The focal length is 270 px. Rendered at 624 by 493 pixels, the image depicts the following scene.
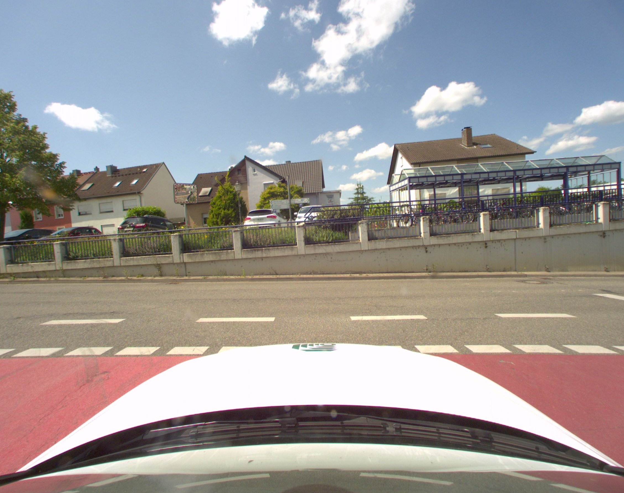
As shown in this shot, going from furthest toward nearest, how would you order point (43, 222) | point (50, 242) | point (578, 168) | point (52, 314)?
point (43, 222)
point (578, 168)
point (50, 242)
point (52, 314)

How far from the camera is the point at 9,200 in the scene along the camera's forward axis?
13.4 m

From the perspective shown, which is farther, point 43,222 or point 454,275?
point 43,222

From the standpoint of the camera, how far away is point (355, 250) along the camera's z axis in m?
11.0

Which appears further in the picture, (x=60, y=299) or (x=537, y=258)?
(x=537, y=258)

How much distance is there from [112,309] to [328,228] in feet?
26.7

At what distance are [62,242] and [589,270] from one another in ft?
73.4

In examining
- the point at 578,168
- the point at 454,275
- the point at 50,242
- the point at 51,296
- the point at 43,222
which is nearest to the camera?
the point at 51,296

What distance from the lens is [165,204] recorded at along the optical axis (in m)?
38.5

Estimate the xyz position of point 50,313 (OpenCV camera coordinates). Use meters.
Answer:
(-5.92, 1.49, 6.07)

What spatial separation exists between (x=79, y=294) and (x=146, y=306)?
3.73m

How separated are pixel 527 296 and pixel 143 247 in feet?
45.1

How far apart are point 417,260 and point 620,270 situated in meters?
8.83

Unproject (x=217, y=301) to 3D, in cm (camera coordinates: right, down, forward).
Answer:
(-243, 140, 691)

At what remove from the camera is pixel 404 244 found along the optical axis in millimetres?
10983

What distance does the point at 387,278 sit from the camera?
1064cm

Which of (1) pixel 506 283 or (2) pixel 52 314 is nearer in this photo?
(2) pixel 52 314

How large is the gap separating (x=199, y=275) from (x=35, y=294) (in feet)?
16.1

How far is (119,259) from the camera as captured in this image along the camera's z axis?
36.3 feet

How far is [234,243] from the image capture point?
10.9 meters

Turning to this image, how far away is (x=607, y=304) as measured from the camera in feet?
21.2

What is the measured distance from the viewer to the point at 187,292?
834 cm

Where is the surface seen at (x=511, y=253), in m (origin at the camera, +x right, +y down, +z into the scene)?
(8.34, 0.28, 11.34)
